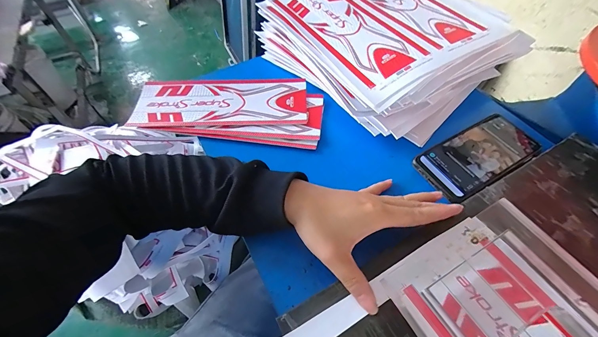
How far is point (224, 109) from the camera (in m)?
0.42
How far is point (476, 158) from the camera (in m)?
0.35
